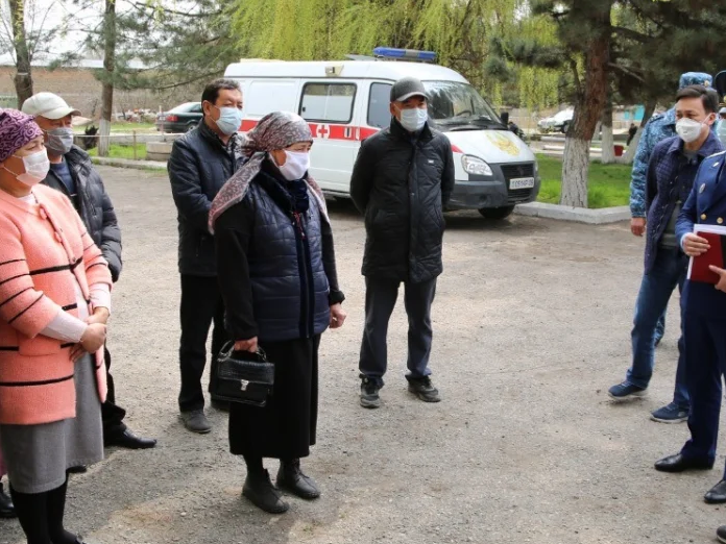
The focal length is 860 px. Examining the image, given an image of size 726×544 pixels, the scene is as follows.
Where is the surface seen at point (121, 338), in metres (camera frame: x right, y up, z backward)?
(-1.90, -0.52, -6.83)

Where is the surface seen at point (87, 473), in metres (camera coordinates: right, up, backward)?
(-1.42, -1.04, -4.47)

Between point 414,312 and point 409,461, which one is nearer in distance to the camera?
point 409,461

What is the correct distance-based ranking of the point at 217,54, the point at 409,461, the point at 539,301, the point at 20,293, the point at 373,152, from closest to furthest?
1. the point at 20,293
2. the point at 409,461
3. the point at 373,152
4. the point at 539,301
5. the point at 217,54

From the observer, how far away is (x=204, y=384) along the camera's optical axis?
594cm

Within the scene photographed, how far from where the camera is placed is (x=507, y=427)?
5.13 metres

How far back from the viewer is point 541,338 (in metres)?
6.97

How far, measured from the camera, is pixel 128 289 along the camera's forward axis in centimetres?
845

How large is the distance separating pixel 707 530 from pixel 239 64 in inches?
497

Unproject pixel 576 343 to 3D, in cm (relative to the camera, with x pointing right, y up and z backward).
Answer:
(172, -57, -683)

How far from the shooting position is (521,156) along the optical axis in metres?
12.4

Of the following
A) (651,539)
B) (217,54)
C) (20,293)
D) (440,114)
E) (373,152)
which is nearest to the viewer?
(20,293)

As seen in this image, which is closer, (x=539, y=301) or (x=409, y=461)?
(x=409, y=461)

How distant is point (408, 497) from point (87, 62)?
2305 centimetres

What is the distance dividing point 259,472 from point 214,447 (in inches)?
31.4

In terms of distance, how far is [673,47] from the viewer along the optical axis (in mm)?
11790

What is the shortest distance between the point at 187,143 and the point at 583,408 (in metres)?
2.98

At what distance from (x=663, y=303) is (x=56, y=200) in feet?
12.3

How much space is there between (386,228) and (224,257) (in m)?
1.77

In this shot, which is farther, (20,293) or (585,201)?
(585,201)

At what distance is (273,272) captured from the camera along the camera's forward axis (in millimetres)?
3922

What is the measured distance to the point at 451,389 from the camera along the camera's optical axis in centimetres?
580

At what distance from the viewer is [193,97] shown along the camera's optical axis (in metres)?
29.5
